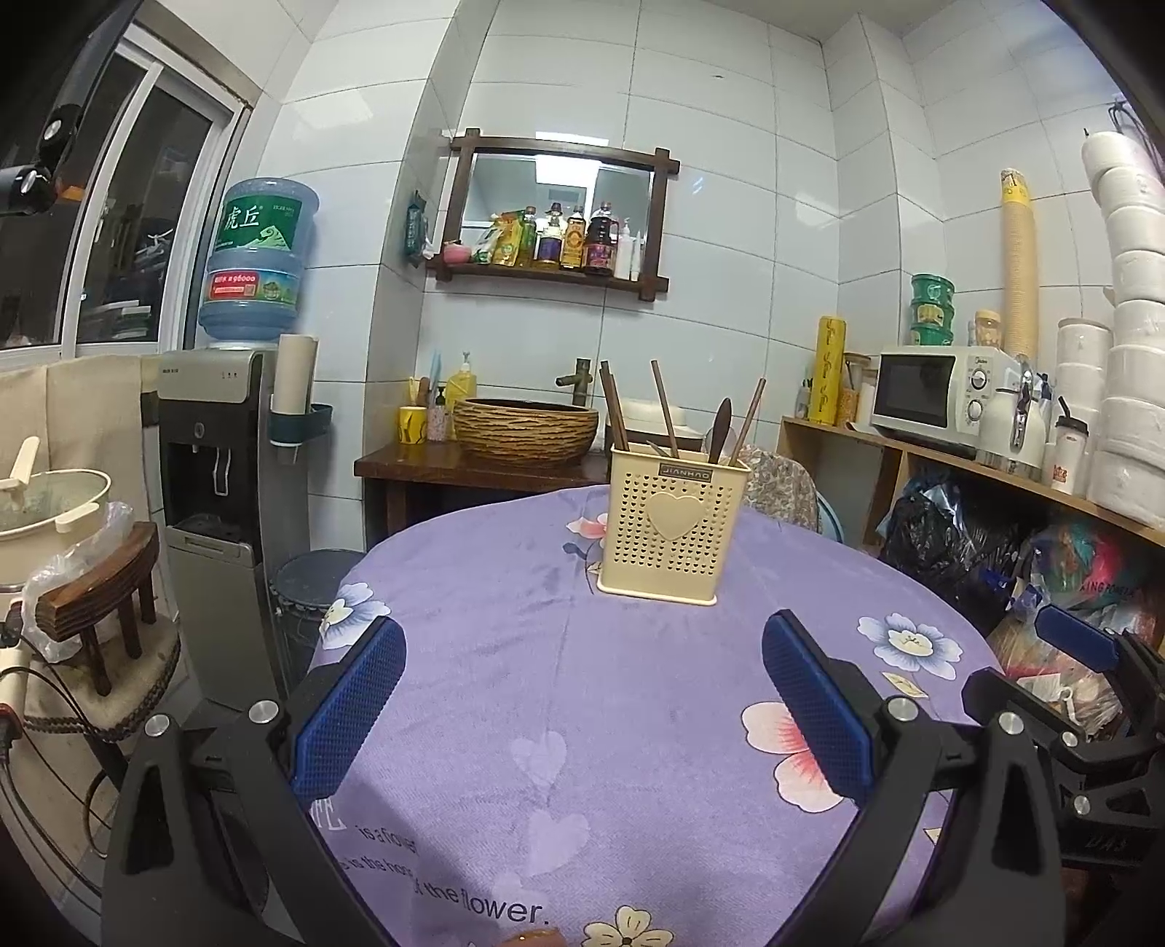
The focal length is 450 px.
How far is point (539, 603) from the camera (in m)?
0.430
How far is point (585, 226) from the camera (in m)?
1.214
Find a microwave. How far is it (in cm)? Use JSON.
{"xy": [940, 394], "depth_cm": 83.1}
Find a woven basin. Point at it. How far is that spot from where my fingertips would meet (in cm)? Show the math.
Where the fingertips would meet: at (582, 605), depth ≈ 13.1 cm
Woven basin: at (526, 430), depth ≈ 101.0 cm
Ahead = object depth - fingertip depth = 101.0 - 13.1 = 87.9 cm
Right of the fingertips ≈ -12.9 cm
Down from the fingertips ≈ -16.8 cm
Distance = sqrt(ahead^2 + right^2 + down^2) = sqrt(87.9^2 + (-12.9)^2 + (-16.8)^2) = 90.4 cm
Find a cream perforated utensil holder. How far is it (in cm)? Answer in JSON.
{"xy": [668, 524], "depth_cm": 44.6}
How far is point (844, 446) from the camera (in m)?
1.364
